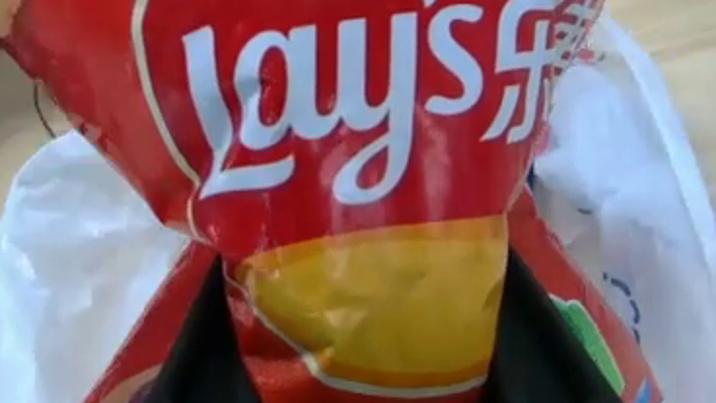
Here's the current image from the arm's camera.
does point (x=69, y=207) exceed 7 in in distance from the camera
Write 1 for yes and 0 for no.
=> 1
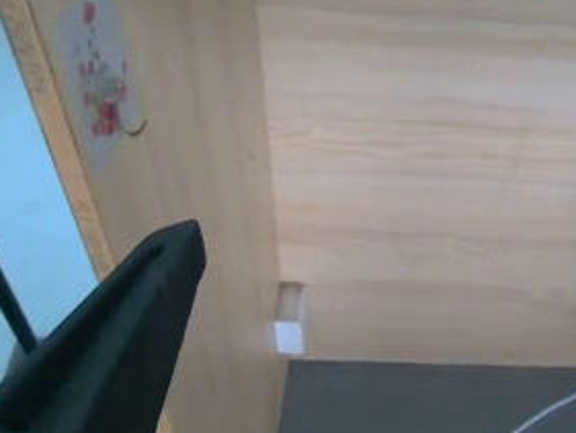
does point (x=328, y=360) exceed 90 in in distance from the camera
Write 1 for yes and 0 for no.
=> 0
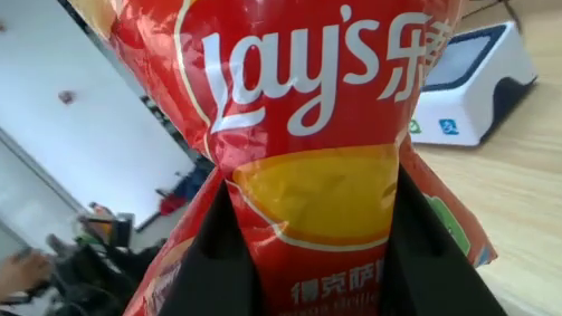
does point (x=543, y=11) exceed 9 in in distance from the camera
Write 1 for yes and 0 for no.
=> 1
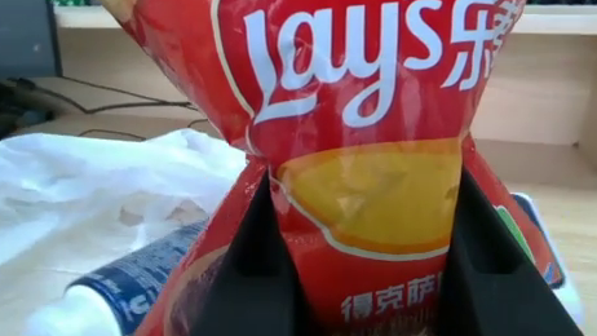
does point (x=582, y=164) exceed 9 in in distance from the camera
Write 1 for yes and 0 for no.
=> 1
